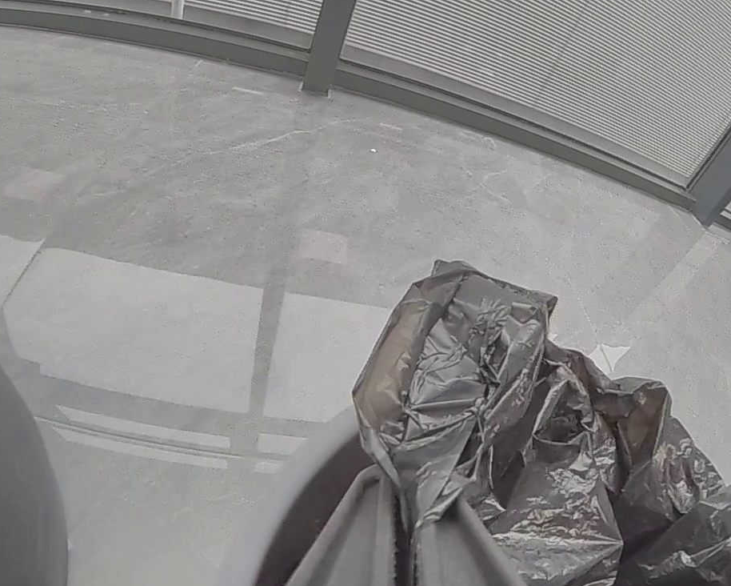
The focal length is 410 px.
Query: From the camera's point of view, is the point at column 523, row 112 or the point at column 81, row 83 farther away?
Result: The point at column 523, row 112
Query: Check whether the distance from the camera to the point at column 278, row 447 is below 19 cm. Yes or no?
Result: No
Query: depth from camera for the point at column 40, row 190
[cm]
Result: 47.2 cm
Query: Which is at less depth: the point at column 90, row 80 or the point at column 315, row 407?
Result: The point at column 315, row 407
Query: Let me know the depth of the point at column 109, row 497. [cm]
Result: 29.3 cm
